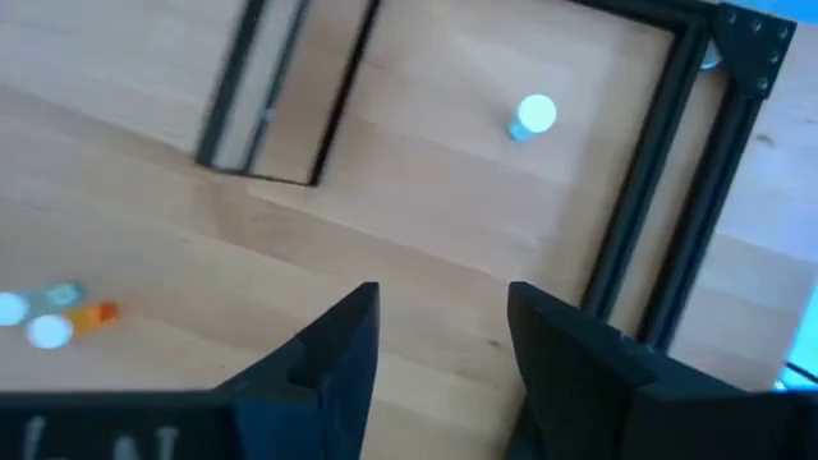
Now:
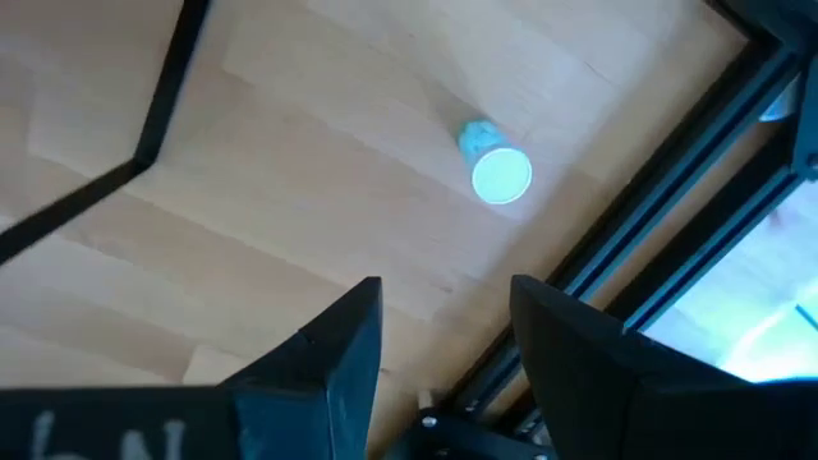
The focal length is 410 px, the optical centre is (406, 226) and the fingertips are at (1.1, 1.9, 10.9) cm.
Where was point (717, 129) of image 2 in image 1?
[676, 82]
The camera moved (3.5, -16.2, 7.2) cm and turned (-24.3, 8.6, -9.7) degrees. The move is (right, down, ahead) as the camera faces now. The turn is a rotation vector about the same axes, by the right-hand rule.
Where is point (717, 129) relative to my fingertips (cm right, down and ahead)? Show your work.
Match in image 1: (676, 82)
Lens distortion: small
Corrected for the turn = (676, 82) rotated by (24.3, -8.6, 9.7) degrees = (686, -76)
Disparity in y = -76 - 129 = -205 px
Pixels from centre = -76 - 226 = -302 px
Depth = (focal length * move down - pixels from centre * move ahead) / disparity = (410 * (-16.2) - (-302) * 7.2) / (-205) = (-6642 - (-2174.4)) / (-205) = -4467.6 / (-205) = 21.8 cm
Right of the camera: about 16.8 cm
Down from the camera: about -5.2 cm
Offset = (right, down, depth) - fingertips = (16.8, -5.2, 21.8) - (1.1, 1.9, 10.9) = (15.7, -7.1, 10.9) cm
Between the fingers? no
